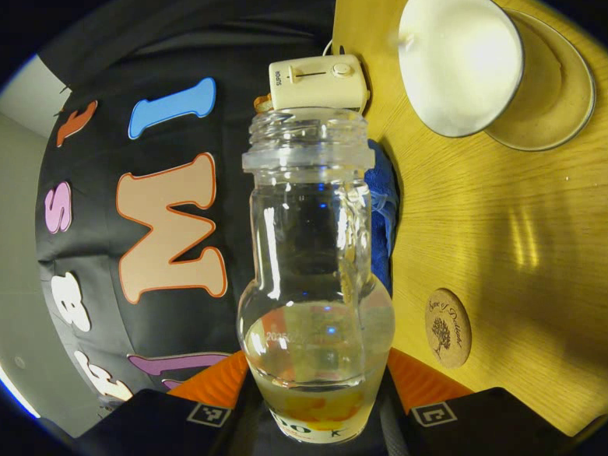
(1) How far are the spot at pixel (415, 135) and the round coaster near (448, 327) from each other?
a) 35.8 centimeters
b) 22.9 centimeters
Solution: b
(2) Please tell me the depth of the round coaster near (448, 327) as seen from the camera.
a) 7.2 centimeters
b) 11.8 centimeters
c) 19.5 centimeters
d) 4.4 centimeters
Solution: c
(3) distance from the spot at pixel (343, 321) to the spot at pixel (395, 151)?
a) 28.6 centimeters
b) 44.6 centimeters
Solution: a
